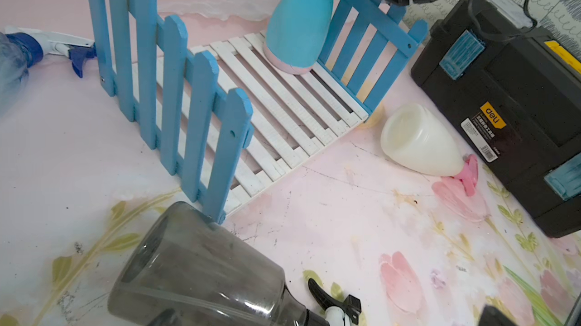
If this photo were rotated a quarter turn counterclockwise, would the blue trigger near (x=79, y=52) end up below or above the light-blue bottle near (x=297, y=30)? Below.
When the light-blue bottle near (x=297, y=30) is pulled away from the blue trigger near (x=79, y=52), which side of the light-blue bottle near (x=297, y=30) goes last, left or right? Left.
